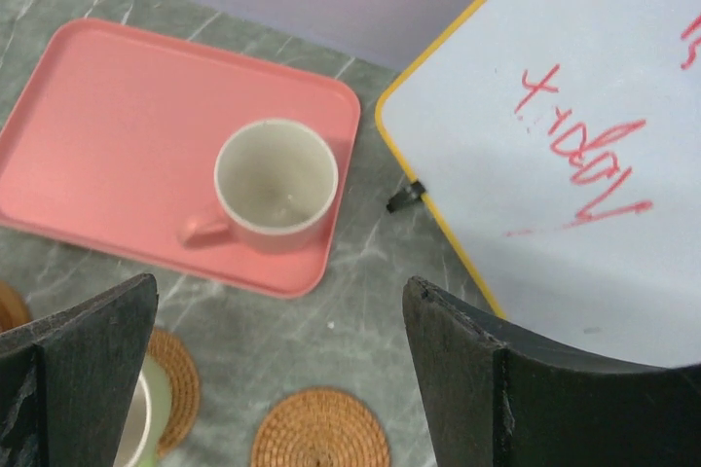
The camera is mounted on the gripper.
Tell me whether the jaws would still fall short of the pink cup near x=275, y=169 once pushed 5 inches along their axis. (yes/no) yes
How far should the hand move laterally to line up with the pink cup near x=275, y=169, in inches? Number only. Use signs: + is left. 0.5
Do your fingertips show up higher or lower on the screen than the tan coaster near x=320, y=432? higher
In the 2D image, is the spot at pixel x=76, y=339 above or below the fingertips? below
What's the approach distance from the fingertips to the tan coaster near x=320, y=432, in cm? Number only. 1.0
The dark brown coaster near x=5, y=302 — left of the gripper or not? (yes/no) yes
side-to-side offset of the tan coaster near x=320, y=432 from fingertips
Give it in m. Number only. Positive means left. -0.025
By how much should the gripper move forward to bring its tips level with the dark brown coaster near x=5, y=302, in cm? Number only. 9.0
